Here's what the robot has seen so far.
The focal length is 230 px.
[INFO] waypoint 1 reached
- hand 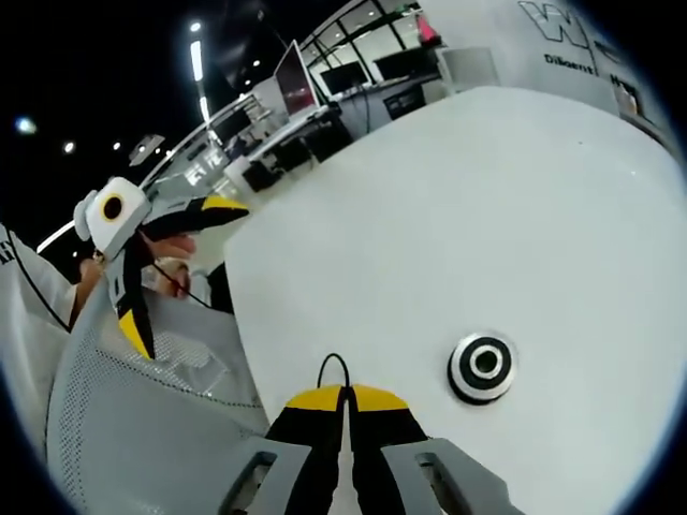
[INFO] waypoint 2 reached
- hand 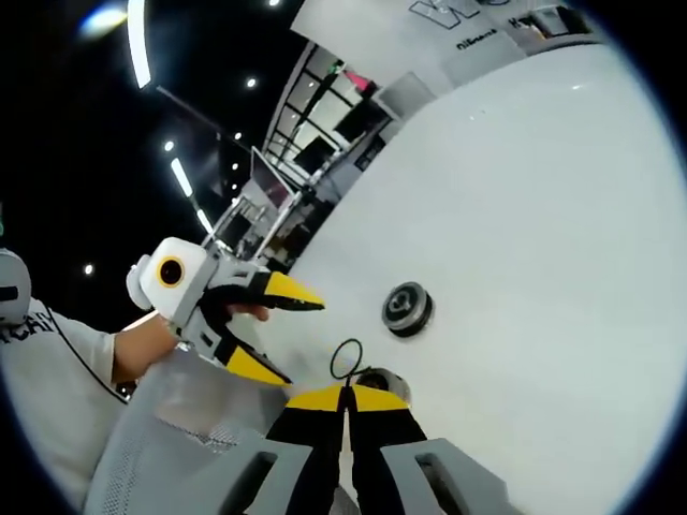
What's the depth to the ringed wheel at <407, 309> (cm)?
16.6
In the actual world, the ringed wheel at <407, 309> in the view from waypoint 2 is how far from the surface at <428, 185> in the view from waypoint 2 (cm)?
22.7
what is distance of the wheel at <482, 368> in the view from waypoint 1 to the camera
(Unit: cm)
10.2
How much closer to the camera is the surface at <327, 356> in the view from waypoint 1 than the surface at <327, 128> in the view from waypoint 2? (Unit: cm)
321.0
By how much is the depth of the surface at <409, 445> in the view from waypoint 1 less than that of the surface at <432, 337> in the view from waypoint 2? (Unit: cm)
10.2
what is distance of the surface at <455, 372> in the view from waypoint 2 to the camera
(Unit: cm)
12.2
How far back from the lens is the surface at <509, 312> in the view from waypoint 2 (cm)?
11.6
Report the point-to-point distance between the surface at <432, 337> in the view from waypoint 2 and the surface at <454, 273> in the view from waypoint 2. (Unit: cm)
5.8
